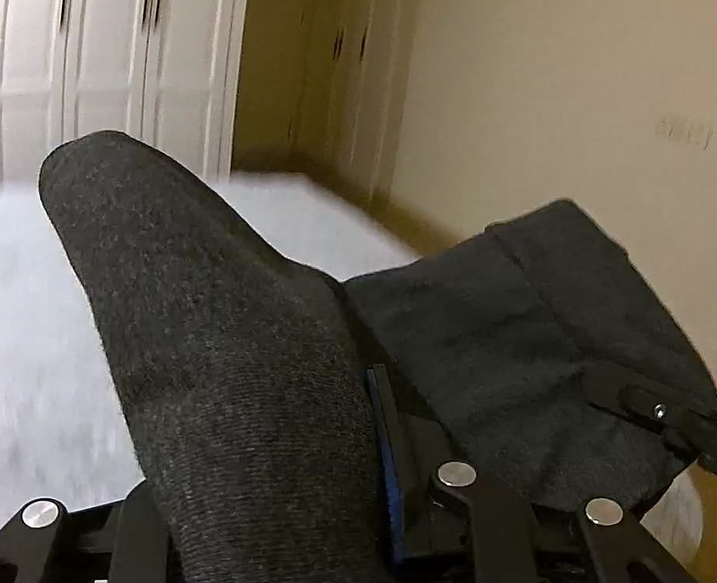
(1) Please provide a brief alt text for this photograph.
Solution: Dark grey fabric at a black gripper
(2) Work out how far the point at (417, 139) is from the camera's viewpoint. Report lengths in centimeters.
Solution: 298.5
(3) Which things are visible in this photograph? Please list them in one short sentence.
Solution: The photograph shows dark grey fabric, a black gripper, a pale surface, white panelled doors and a plain wall.
(4) I want to know how far the point at (399, 501) is from the camera. Report lengths in centimeters.
Solution: 7.6
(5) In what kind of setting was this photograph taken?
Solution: An indoor room with panelled doors
(6) Quick one: depth of the point at (8, 484) in centimeters?
Solution: 42.4
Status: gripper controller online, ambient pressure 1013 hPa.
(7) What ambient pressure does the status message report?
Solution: The status message reports an ambient pressure of 1013 hPa.
(8) Tell me how far into the scene the point at (246, 403) sits, measured from the camera. Report lengths in centimeters.
Solution: 7.7
